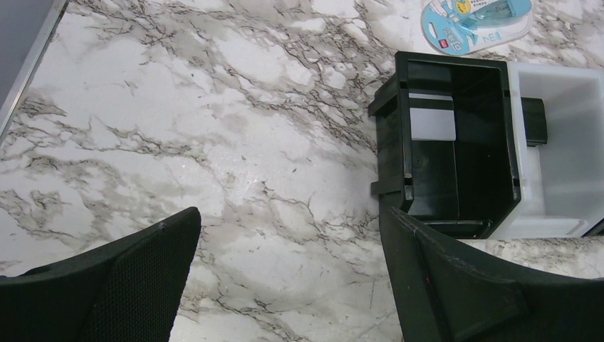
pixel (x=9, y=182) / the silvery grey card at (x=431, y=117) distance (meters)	0.44
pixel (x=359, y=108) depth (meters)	0.36
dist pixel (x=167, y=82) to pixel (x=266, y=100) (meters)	0.10
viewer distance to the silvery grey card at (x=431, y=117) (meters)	0.36
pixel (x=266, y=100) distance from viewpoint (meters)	0.34
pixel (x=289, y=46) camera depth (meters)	0.35
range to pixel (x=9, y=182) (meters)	0.28
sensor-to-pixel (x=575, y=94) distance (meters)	0.35
